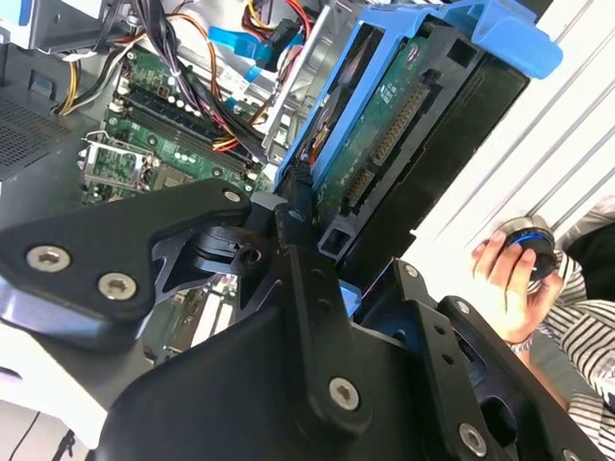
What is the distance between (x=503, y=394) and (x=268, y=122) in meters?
0.219

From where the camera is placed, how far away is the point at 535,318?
47.3 centimetres

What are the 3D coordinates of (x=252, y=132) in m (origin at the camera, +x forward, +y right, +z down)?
(0.332, -0.046, -0.084)

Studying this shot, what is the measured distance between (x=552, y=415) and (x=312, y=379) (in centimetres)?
6.2

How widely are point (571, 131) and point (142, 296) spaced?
1.566 feet

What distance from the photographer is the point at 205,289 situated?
0.515 metres

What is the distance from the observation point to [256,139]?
0.332m

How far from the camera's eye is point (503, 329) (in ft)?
1.556

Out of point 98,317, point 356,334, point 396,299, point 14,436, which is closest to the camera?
point 98,317

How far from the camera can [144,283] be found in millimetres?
69

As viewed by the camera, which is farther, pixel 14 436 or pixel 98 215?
pixel 14 436

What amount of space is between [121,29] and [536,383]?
38.0cm

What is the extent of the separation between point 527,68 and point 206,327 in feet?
1.490

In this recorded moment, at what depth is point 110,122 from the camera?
0.394 m

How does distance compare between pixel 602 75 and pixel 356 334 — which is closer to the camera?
pixel 356 334

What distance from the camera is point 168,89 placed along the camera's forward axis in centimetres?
37.2

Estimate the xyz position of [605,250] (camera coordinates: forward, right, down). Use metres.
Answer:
(0.646, 0.515, 0.037)

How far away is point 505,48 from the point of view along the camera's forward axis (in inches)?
3.52

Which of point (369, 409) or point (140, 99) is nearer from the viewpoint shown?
point (369, 409)

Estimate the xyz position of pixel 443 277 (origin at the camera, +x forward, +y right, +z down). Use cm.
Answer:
(51.1, 18.5, 6.5)

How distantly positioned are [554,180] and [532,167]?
3.3 cm

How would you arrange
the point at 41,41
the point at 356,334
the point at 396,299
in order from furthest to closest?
1. the point at 41,41
2. the point at 396,299
3. the point at 356,334

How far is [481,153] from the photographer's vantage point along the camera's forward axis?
0.422 metres
